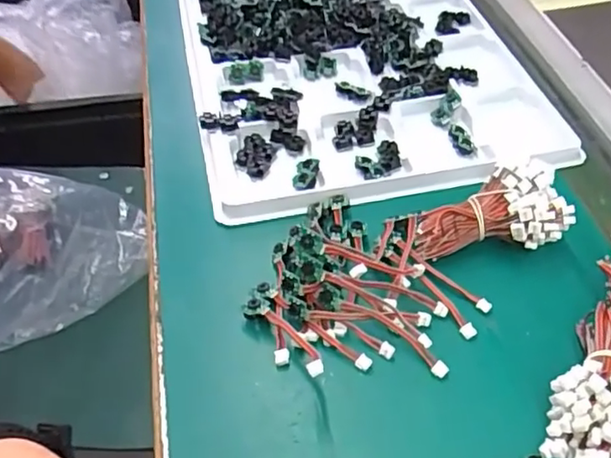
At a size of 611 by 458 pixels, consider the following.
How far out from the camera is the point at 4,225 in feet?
2.07

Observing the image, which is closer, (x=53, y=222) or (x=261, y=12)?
(x=261, y=12)

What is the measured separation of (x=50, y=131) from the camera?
966 millimetres

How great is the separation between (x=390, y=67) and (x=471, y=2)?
0.537 ft

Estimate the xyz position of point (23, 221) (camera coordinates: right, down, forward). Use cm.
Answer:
(-34.3, -0.8, 79.4)

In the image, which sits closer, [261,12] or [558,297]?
[558,297]

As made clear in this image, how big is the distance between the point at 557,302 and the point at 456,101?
0.20 meters

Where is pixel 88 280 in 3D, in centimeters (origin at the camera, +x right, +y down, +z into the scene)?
(-25.4, 6.3, 75.1)

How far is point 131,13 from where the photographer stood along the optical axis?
110.4 centimetres

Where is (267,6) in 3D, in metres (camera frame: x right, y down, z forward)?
(-0.032, -0.203, 0.577)

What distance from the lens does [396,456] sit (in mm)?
313

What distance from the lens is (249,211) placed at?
435mm

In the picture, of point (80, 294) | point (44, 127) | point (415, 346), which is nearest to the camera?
point (415, 346)

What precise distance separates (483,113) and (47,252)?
1.797 feet

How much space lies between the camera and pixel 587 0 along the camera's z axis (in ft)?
2.12

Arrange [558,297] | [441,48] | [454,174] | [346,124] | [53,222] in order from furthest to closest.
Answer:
[53,222]
[441,48]
[346,124]
[454,174]
[558,297]

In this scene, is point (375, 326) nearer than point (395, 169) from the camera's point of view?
Yes

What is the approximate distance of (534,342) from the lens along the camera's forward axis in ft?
1.18

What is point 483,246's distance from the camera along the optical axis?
15.73 inches

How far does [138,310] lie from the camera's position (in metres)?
0.73

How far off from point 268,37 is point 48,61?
1.771ft

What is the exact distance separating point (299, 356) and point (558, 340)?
0.16 metres

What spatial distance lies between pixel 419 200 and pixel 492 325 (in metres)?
0.12
